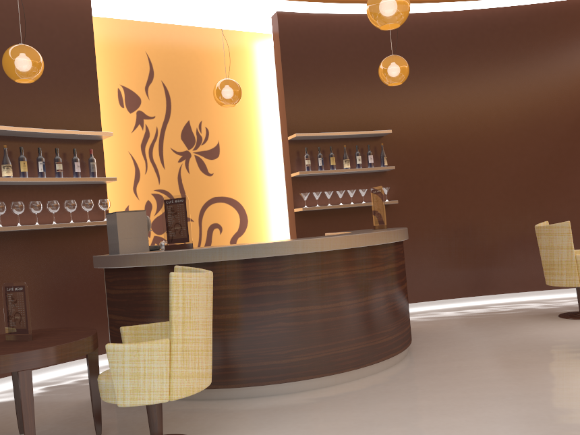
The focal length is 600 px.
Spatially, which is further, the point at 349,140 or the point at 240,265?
the point at 349,140

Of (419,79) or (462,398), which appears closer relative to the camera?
(462,398)

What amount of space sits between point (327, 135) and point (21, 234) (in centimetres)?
352

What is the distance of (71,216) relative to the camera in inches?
223

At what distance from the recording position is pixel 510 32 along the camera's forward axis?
777 centimetres

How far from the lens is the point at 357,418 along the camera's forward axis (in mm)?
3631

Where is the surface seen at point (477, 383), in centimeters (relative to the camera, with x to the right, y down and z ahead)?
(131, 115, 415)

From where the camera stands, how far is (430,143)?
7.69 meters

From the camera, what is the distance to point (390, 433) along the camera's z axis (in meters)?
3.32

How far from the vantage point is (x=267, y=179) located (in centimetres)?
788

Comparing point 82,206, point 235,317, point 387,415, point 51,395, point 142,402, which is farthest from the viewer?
point 82,206

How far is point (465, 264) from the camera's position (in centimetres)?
769

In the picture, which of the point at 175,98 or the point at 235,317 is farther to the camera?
the point at 175,98

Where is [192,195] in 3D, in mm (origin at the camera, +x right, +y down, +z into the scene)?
(-1198, -273, 7347)

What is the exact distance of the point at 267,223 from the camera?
7.85 meters

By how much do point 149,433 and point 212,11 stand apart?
5230 millimetres

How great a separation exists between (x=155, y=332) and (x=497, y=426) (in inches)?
81.3

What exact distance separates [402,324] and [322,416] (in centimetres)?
150

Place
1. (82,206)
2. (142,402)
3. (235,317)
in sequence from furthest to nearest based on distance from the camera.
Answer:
(82,206) > (235,317) > (142,402)

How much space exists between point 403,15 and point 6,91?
3635 millimetres

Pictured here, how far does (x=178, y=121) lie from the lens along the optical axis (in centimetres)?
731

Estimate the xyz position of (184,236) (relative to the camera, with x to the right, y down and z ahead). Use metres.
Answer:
(-0.80, 0.14, 4.54)

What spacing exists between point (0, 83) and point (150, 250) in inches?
84.1
